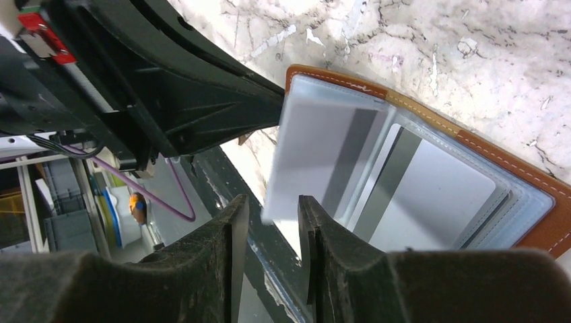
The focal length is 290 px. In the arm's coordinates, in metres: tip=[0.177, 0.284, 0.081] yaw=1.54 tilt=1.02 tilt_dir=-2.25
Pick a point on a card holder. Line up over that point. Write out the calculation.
Card holder: pixel (328, 151)
Spot straight below the gripper: (345, 175)
Error right in the picture ~ -0.005 m
Error up in the picture ~ 0.016 m
Picture right, in the arm's axes = (cos(yaw), sin(yaw)) = (cos(1.54), sin(1.54)) = (0.031, 1.000)
Picture up, in the arm's axes = (-sin(yaw), cos(yaw)) = (-1.000, 0.031)
Move = error right * picture right + error up * picture up = -0.005 * (0.031, 1.000) + 0.016 * (-1.000, 0.031) = (-0.016, -0.005) m
Goal = tip + move = (0.177, 0.284) + (-0.016, -0.005) = (0.161, 0.279) m
Distance to move = sqrt((-0.016)**2 + (-0.005)**2) = 0.017 m
Lined up already (within 0.02 m)? 0.017 < 0.02, so yes
